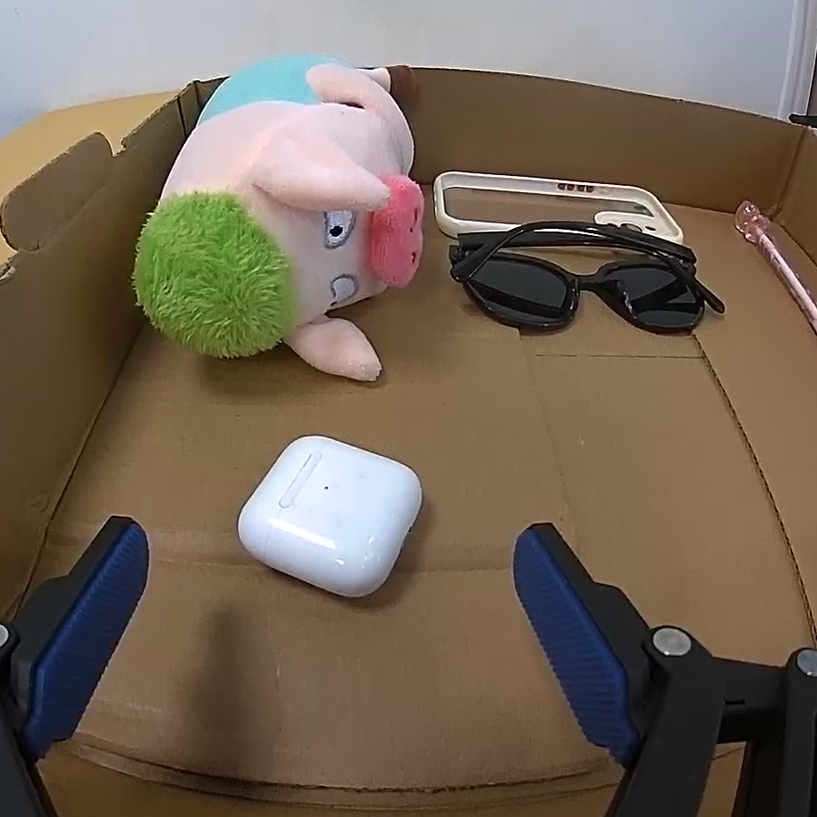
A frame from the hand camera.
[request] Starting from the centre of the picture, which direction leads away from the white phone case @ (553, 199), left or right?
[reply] left
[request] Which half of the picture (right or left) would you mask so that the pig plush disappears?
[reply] left
